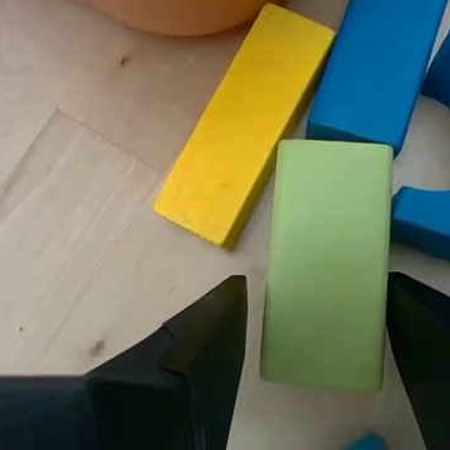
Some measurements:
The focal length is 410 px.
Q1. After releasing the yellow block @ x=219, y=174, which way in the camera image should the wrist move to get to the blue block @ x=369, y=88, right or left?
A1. Right.

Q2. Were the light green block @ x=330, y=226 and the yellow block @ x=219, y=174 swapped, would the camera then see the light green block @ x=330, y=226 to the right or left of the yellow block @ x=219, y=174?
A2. Left.

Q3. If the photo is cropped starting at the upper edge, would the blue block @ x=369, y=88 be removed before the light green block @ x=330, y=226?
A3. Yes.

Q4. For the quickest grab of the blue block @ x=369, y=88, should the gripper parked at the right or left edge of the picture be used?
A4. Right.

